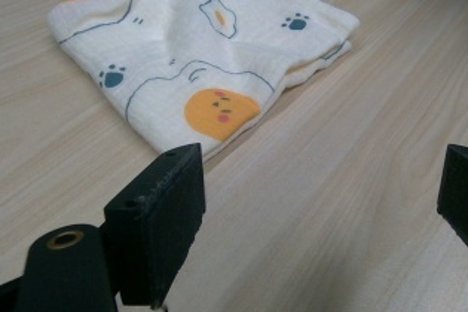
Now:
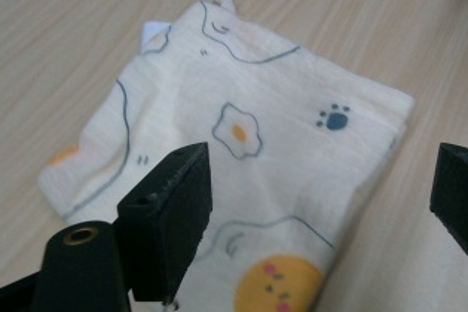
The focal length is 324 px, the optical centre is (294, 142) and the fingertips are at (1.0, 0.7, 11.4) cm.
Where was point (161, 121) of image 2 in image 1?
[160, 0]
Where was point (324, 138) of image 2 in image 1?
[285, 34]
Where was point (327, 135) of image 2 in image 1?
[288, 32]
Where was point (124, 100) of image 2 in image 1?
out of view
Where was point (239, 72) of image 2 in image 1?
out of view
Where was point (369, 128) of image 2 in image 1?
[320, 31]
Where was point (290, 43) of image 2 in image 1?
out of view
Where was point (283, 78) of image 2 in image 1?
out of view
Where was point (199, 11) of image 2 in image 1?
out of view
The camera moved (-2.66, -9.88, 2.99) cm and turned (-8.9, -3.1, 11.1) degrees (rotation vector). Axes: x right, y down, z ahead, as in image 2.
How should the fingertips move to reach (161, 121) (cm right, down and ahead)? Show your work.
In image 1: (160, 0)
Lens distortion: small
Corrected for the turn = (160, 0) rotated by (8.9, 3.1, -11.1) degrees = (140, -31)
Parallax in y = -31 - 121 = -152 px
Pixels from centre = -31 - 142 = -173 px
Depth = (focal length * move down - pixels from centre * move ahead) / parallax = (324 * (-9.88) - (-173) * 2.99) / (-152) = (-3201.12 - (-517.27)) / (-152) = -2683.85 / (-152) = 17.7 cm
Right of the camera = (x - centre x) * depth / focal length = (161 - 294) * 17.7 / 324 = -7.3 cm
Down from the camera = (y - centre y) * depth / focal length = (121 - 142) * 17.7 / 324 = -1.1 cm
Offset = (right, down, depth) - fingertips = (-7.3, -1.1, 17.7) - (1.0, 0.7, 11.4) = (-8.3, -1.8, 6.3) cm
If I closed now, would that point be between the fingertips? no
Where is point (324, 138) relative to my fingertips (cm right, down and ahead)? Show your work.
In image 1: (285, 34)
Lens distortion: small
Corrected for the turn = (285, 34) rotated by (8.9, 3.1, -11.1) degrees = (275, -23)
Parallax in y = -23 - 138 = -161 px
Pixels from centre = -23 - 142 = -165 px
Depth = (focal length * move down - pixels from centre * move ahead) / parallax = (324 * (-9.88) - (-165) * 2.99) / (-161) = (-3201.12 - (-493.35)) / (-161) = -2707.77 / (-161) = 16.8 cm
Right of the camera = (x - centre x) * depth / focal length = (324 - 294) * 16.8 / 324 = 1.6 cm
Down from the camera = (y - centre y) * depth / focal length = (138 - 142) * 16.8 / 324 = -0.2 cm
Offset = (right, down, depth) - fingertips = (1.6, -0.2, 16.8) - (1.0, 0.7, 11.4) = (0.6, -0.9, 5.4) cm
If I closed now, would that point be between the fingertips? no
